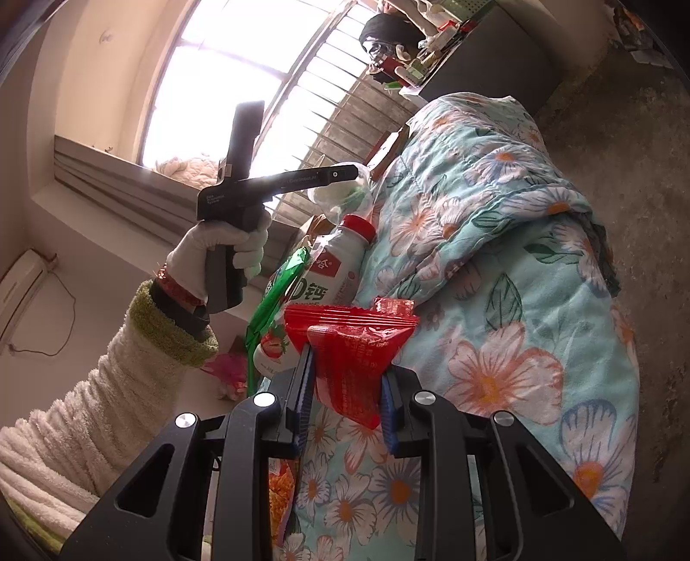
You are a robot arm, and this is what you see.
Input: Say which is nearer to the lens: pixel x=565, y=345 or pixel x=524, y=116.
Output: Pixel x=565, y=345
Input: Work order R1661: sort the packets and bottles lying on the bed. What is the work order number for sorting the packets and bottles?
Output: R1661
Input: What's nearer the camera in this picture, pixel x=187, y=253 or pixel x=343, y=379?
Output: Pixel x=343, y=379
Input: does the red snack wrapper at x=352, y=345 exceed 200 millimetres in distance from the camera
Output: No
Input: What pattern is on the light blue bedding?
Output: It has a pattern of large flowers with orange centres and some green leaves.
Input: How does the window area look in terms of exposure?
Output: Bright and overexposed
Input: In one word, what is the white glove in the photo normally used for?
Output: Protection
